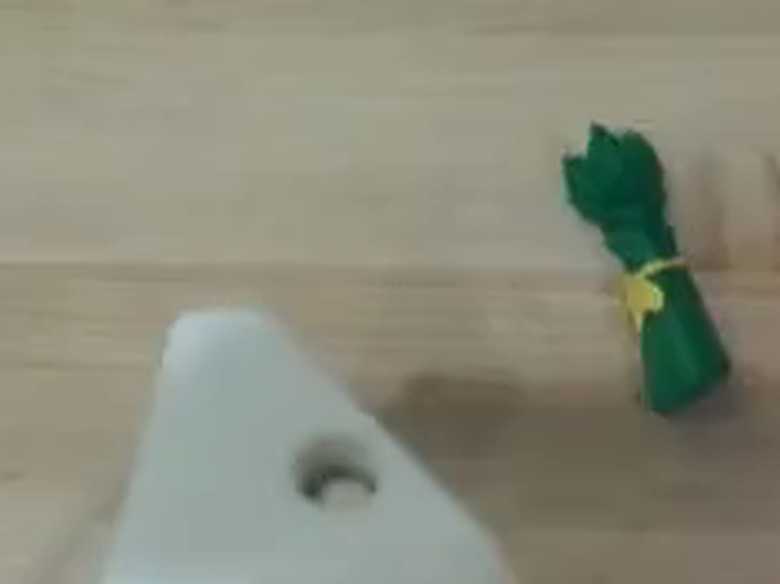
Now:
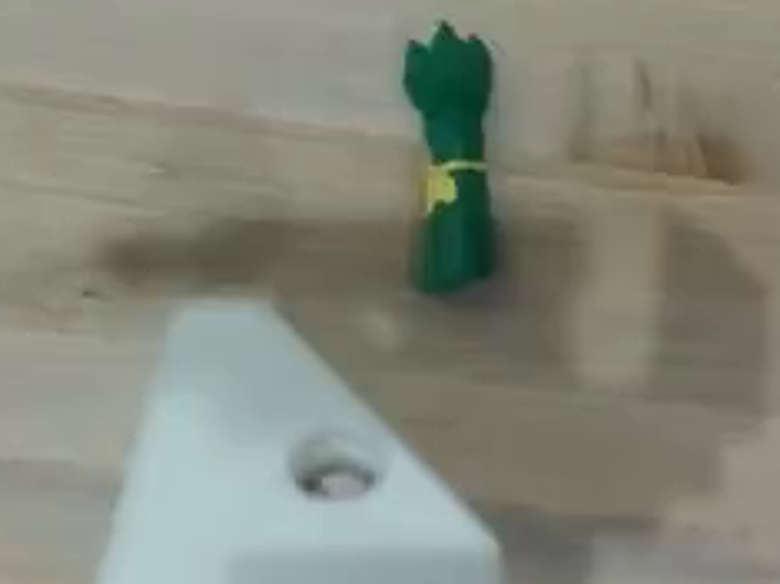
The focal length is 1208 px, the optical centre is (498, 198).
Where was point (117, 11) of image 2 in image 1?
[212, 176]
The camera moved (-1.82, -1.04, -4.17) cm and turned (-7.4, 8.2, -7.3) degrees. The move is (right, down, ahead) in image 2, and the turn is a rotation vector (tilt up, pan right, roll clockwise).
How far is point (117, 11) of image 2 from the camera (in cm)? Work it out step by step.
In image 1: (212, 176)
Lens distortion: small
Without the rotation = (212, 176) rotated by (7.4, -8.2, 7.3) degrees = (33, -36)
Shift in x = 33 - 117 = -84 px
Pixels from centre = 33 - 498 = -465 px
Depth = (focal length * move right - pixels from centre * move ahead) / shift = (1208 * (-1.82) - (-465) * (-4.17)) / (-84) = (-2198.56 - 1939.05) / (-84) = -4137.61 / (-84) = 49.3 cm
